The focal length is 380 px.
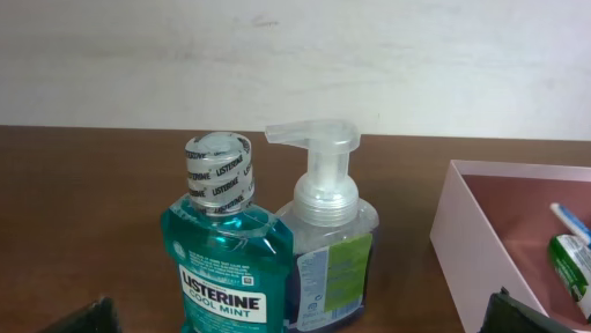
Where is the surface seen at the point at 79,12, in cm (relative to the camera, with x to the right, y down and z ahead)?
(-30.7, -21.9, 54.7)

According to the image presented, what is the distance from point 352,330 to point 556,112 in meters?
0.545

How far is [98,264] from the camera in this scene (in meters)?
0.351

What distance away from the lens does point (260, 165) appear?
20.68 inches

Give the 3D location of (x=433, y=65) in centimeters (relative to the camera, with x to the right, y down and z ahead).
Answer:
(21.2, -15.5, 57.8)

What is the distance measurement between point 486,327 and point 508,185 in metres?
0.301

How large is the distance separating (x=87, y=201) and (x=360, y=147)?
0.378 meters

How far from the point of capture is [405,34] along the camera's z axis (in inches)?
21.98

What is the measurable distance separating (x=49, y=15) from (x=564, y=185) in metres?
0.681

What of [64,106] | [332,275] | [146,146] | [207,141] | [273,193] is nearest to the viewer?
[207,141]

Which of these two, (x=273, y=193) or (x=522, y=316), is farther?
(x=273, y=193)

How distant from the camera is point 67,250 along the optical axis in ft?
1.204

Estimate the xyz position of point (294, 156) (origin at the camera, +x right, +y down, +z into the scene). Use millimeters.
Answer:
(-1, -14, 548)

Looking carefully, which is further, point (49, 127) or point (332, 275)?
point (49, 127)

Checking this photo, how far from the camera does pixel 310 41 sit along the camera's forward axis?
564 mm

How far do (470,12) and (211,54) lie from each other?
384 mm

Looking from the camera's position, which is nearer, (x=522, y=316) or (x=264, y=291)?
(x=522, y=316)

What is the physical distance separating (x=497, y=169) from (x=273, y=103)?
1.186 ft

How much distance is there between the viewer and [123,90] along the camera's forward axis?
0.598m

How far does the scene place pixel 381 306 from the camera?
311 millimetres

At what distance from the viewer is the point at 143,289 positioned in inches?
12.79

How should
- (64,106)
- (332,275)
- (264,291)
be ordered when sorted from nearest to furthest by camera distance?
(264,291) < (332,275) < (64,106)

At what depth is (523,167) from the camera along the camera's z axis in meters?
0.342
